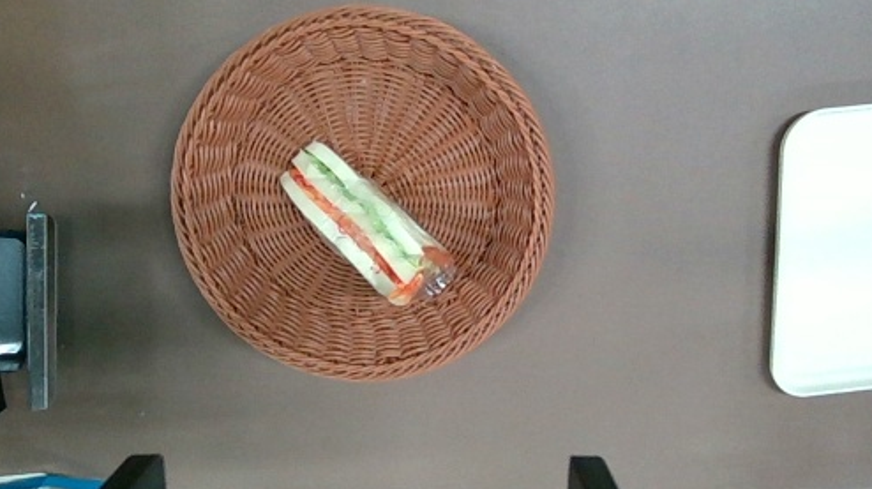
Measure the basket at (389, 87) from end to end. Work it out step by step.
Physical span ≈ 28.7 cm
Edges: (174, 178), (550, 209)
Apparent span = √((550 − 174)² + (209 − 178)²) = 377 px
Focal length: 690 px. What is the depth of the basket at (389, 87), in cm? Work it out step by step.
Distance from the camera = focal length × physical span / apparent span = 690 × 28.7 / 377 = 52.5 cm
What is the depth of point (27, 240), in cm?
48.9
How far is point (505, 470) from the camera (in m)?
0.66
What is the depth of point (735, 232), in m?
0.60
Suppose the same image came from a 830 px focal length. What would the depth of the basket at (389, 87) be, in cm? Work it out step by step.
Distance from the camera = focal length × physical span / apparent span = 830 × 28.7 / 377 = 63.2 cm
